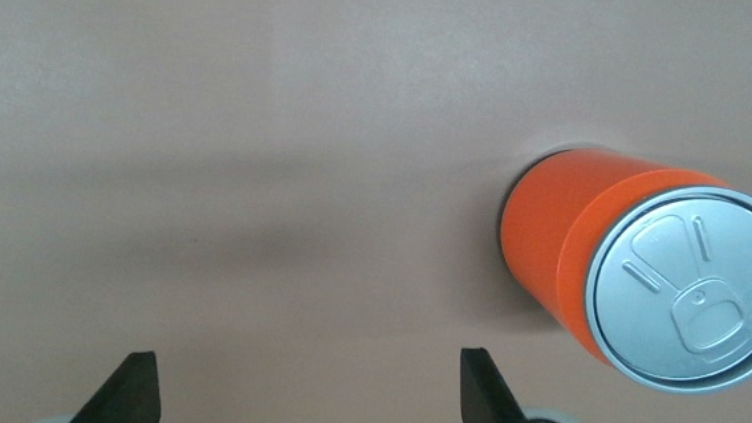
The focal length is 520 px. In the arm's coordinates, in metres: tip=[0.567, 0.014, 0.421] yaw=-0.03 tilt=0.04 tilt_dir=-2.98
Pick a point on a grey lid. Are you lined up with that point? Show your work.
Grey lid: pixel (675, 291)
Where the gripper would land: (346, 177)
Gap right in the image ~ 0.254 m
Gap up in the image ~ -0.060 m
Image right, in the arm's axes = (cos(yaw), sin(yaw)) = (cos(-0.03), sin(-0.03)) = (1.000, -0.030)
Image up, in the arm's axes = (-sin(yaw), cos(yaw)) = (0.030, 1.000)
Move = gap right * image right + gap up * image up = 0.254 * (1.000, -0.030) + (-0.060) * (0.030, 1.000) = (0.252, -0.068) m
New position = tip + move = (0.567, 0.014) + (0.252, -0.068) = (0.819, -0.054) m
Distance to move = sqrt(0.252**2 + (-0.068)**2) = 0.261 m
Lined up (within 0.02 m)? 0.261 >= 0.02, so no
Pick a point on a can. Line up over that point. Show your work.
Can: pixel (639, 251)
Where the gripper would land: (346, 177)
Gap right in the image ~ 0.225 m
Gap up in the image ~ -0.029 m
Image right, in the arm's axes = (cos(yaw), sin(yaw)) = (cos(-0.03), sin(-0.03)) = (1.000, -0.030)
Image up, in the arm's axes = (-sin(yaw), cos(yaw)) = (0.030, 1.000)
Move = gap right * image right + gap up * image up = 0.225 * (1.000, -0.030) + (-0.029) * (0.030, 1.000) = (0.224, -0.036) m
New position = tip + move = (0.567, 0.014) + (0.224, -0.036) = (0.791, -0.022) m
Distance to move = sqrt(0.224**2 + (-0.036)**2) = 0.227 m
Lined up to begin with (within 0.02 m)? 0.227 >= 0.02, so no
